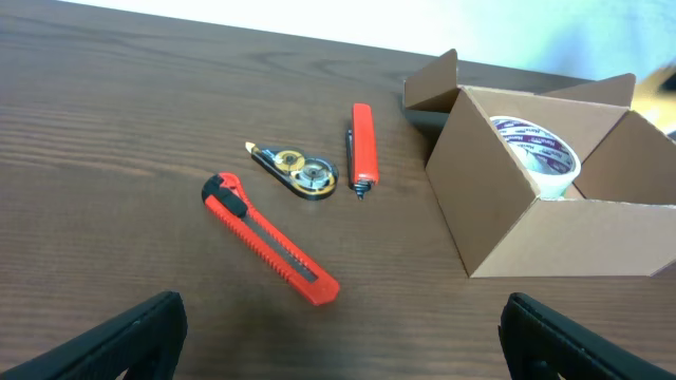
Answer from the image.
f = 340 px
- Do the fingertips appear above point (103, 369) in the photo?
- yes
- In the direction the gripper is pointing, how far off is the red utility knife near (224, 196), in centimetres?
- ~17.6 centimetres
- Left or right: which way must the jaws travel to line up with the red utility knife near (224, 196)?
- left
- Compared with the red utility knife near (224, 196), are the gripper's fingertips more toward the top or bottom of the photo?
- bottom
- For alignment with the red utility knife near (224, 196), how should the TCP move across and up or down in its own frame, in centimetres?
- left: 9.4 centimetres; down: 5.4 centimetres
